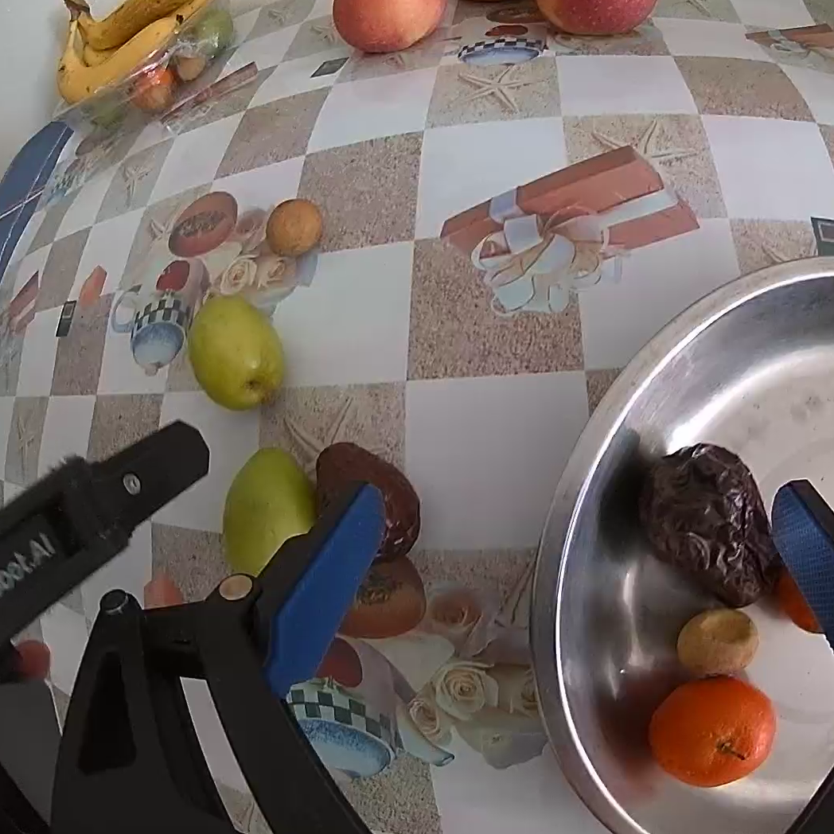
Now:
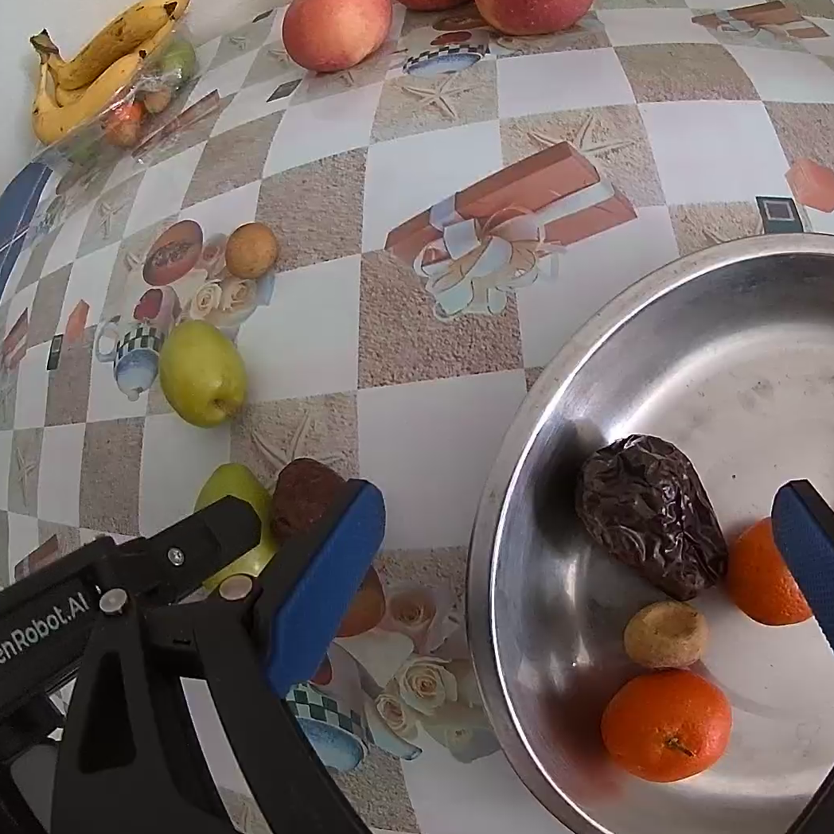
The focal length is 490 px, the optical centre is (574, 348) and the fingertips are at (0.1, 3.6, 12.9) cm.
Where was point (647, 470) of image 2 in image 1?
[718, 479]
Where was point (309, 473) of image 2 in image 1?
[353, 463]
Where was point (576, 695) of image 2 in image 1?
[626, 699]
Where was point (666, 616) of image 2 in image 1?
[721, 623]
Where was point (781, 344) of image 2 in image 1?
[832, 363]
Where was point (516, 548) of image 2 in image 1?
[581, 552]
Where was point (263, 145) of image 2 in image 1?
[306, 120]
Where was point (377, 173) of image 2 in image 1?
[433, 159]
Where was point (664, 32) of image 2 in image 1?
[720, 45]
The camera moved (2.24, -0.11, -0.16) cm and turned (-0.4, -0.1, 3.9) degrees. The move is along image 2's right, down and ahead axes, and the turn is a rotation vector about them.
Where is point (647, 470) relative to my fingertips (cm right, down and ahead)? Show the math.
Same point in image 1: (718, 479)
Lens distortion: too large to triangulate
Estimated depth: about 13.0 cm
Right of the camera = (x - centre x) * depth / focal length = (647 - 574) * 13.0 / 490 = 1.9 cm
Down from the camera = (y - centre y) * depth / focal length = (470 - 348) * 13.0 / 490 = 3.2 cm
Offset = (right, down, depth) - fingertips = (1.9, 3.2, 13.0) - (0.1, 3.6, 12.9) = (1.8, -0.4, 0.1) cm
Would closing now pinch that exact spot? yes
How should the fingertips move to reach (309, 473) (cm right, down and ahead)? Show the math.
Same point in image 1: (353, 463)
Lens distortion: too large to triangulate
Estimated depth: about 13.7 cm
Right of the camera: about -8.5 cm
Down from the camera: about 4.0 cm
Offset = (right, down, depth) - fingertips = (-8.5, 4.0, 13.7) - (0.1, 3.6, 12.9) = (-8.6, 0.4, 0.8) cm
Would closing now pinch that exact spot? no
